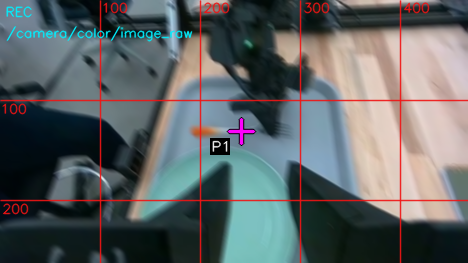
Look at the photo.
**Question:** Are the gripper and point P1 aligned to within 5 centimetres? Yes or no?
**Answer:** no

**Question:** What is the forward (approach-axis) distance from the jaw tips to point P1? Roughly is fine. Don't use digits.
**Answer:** thirty-eight centimetres

